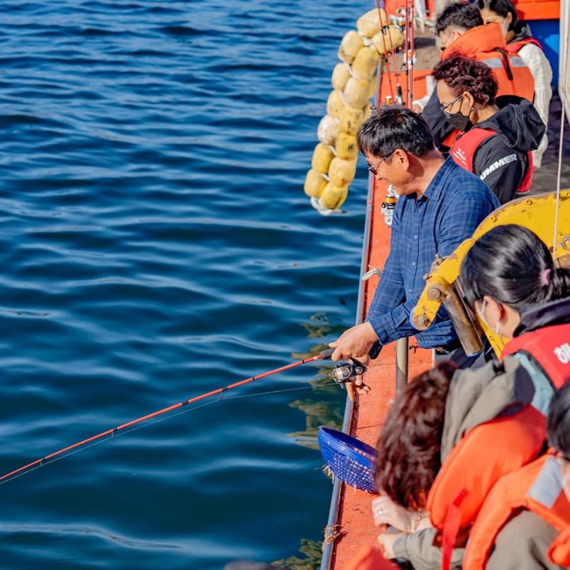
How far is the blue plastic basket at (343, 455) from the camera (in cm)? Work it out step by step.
Edges: (319, 427), (375, 493)
Actual size: about 35.0 cm
Apparent size = sqrt((375 - 319)^2 + (493 - 427)^2) = 87 px
Focal length: about 940 px
Distance = focal length * actual size / apparent size = 940 * 35.0 / 87 = 378.2 cm
